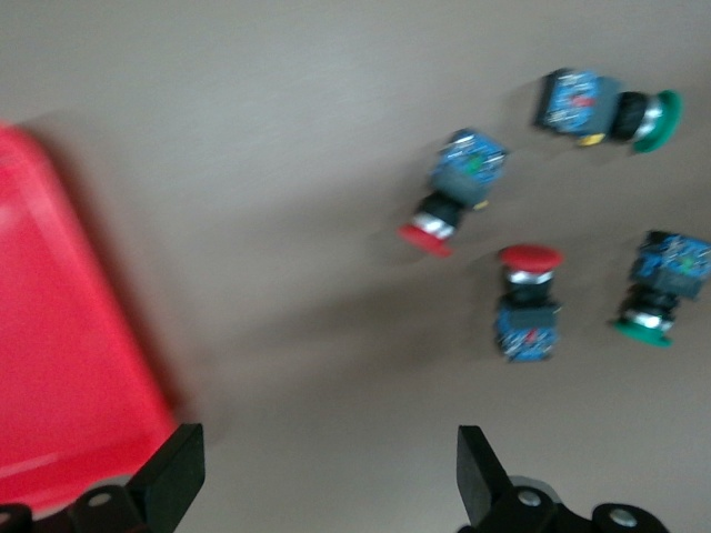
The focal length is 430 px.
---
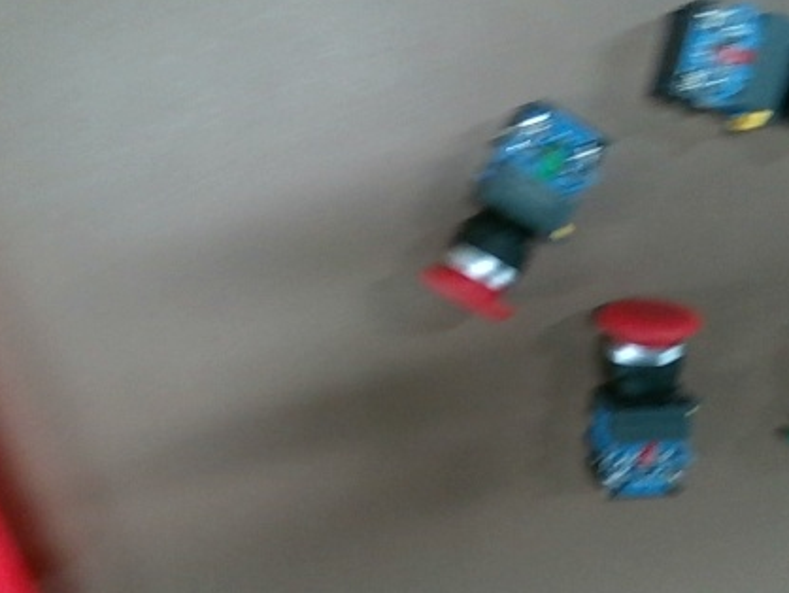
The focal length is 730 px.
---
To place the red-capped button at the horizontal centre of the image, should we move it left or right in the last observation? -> left
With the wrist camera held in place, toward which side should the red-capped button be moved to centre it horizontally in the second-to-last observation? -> left
